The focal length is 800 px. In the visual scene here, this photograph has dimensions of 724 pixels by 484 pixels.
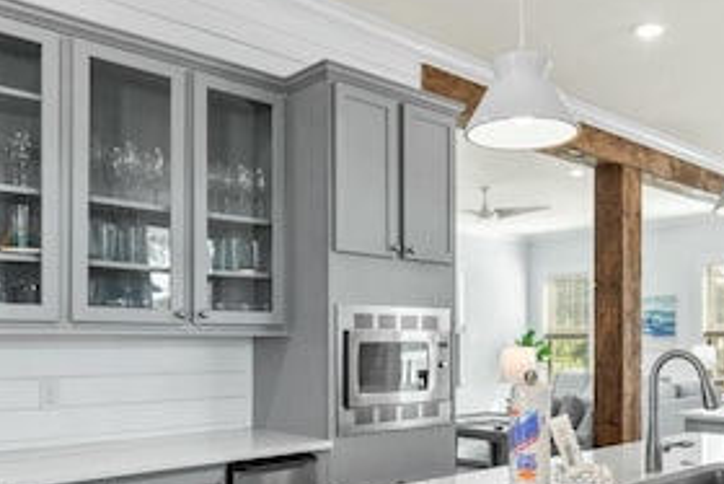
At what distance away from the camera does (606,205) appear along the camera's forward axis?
573cm

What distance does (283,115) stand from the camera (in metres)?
3.72

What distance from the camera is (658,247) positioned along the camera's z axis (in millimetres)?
9990

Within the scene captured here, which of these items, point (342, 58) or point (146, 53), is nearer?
point (146, 53)

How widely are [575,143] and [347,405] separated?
2752mm

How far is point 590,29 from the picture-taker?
4153 millimetres

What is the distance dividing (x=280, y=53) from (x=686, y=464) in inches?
103

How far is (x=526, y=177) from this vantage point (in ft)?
24.5

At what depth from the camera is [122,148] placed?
3.32m

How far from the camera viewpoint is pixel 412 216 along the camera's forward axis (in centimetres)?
374

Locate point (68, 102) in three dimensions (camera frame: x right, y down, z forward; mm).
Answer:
(-1020, -475, 3105)

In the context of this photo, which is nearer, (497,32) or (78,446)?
(78,446)

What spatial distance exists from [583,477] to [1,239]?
7.07 ft

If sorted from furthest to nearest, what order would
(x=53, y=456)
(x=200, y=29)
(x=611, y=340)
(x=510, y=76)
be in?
(x=611, y=340)
(x=200, y=29)
(x=53, y=456)
(x=510, y=76)

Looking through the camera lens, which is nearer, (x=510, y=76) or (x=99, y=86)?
(x=510, y=76)

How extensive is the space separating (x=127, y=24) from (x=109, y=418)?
63.0 inches

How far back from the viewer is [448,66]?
4.61 m

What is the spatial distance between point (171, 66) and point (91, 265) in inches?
33.9

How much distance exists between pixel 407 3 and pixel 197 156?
1.33 m

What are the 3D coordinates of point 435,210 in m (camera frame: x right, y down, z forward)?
(0.37, -0.14, 3.84)

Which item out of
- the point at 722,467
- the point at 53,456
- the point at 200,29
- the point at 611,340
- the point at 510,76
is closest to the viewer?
the point at 510,76

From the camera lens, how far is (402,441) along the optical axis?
3.55 m

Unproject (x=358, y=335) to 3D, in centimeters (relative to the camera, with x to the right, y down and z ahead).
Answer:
(-1, 41, 344)
